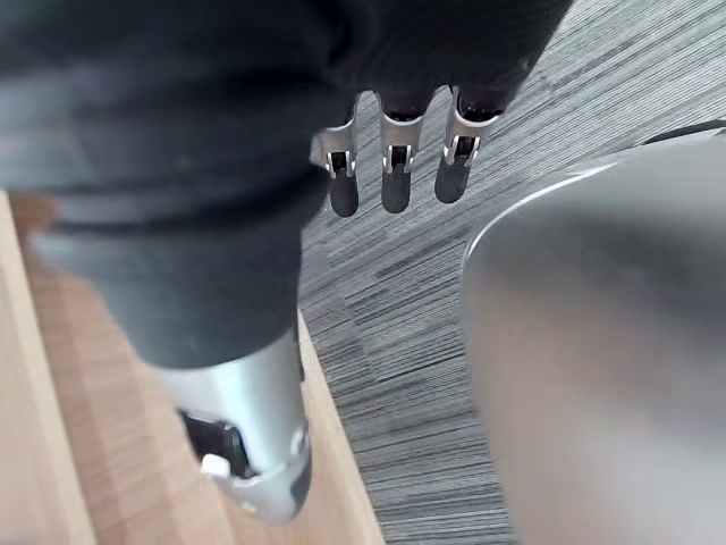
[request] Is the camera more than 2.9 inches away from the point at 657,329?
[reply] Yep
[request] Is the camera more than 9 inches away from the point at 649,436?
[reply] Nope
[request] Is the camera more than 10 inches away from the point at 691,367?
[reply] Nope
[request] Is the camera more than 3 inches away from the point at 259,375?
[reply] Nope
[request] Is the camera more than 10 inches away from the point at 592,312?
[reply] Nope
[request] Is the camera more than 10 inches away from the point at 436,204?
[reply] Yep
